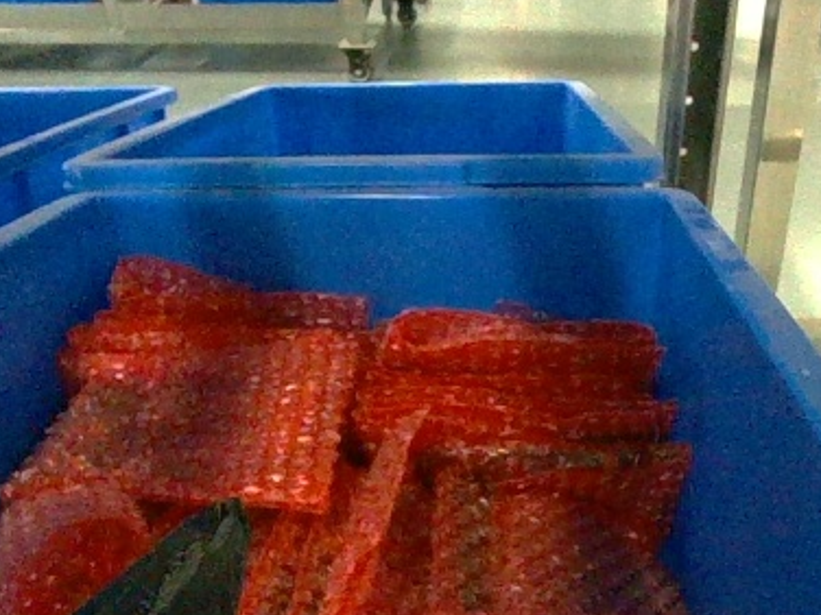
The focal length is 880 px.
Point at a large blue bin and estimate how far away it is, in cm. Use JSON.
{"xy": [544, 134], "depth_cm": 94.3}
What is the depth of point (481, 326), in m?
0.414
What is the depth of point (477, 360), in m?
0.410
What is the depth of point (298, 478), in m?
0.345
